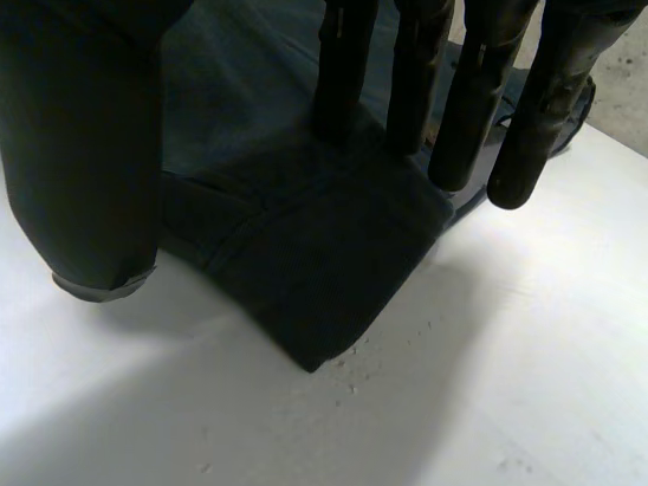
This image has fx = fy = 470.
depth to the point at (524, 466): 11.8 centimeters.
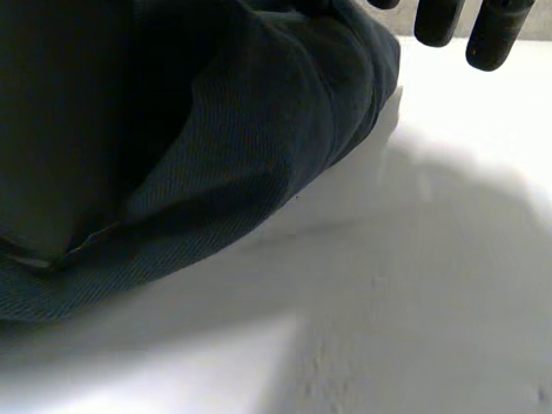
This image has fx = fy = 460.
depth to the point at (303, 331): 11.7 centimeters.
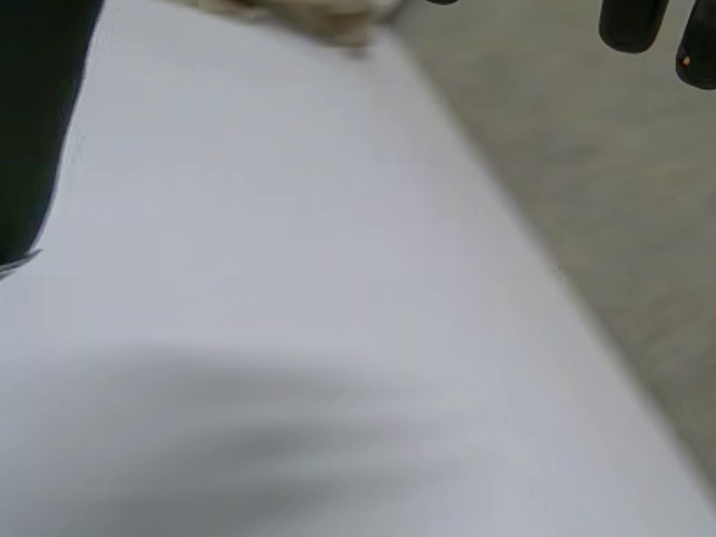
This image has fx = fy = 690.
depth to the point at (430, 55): 87.1 centimeters.
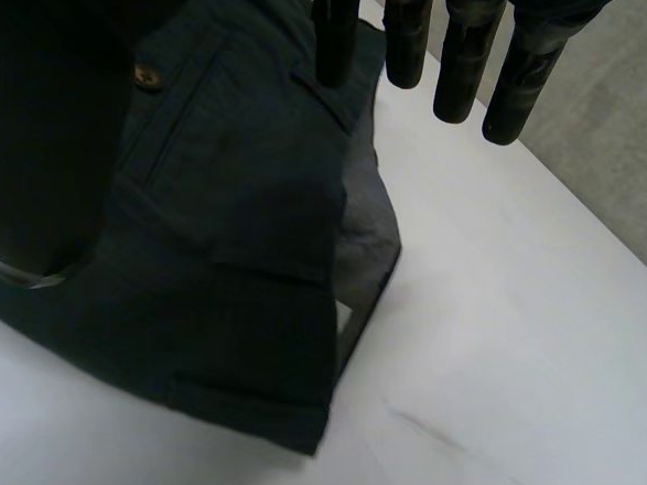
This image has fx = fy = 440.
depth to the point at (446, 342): 26.1 centimeters.
